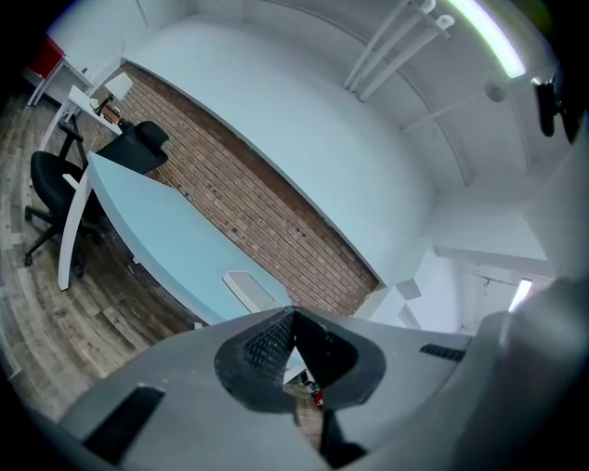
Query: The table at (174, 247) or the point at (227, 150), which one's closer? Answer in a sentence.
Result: For the point at (227, 150) versus the table at (174, 247), closer to the camera is the table at (174, 247).
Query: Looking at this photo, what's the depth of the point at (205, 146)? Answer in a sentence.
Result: The distance from the camera to the point at (205, 146) is 40 inches.
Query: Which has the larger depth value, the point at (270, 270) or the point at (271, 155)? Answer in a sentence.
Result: Of the point at (270, 270) and the point at (271, 155), the more remote from the camera is the point at (270, 270).
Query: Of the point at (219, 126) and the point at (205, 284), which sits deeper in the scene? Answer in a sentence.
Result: Seen from the camera, of the point at (219, 126) and the point at (205, 284) the further one is the point at (219, 126).
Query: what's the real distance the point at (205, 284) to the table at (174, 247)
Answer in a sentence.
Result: Measured in 3D, the distance from the point at (205, 284) to the table at (174, 247) is 7 inches.
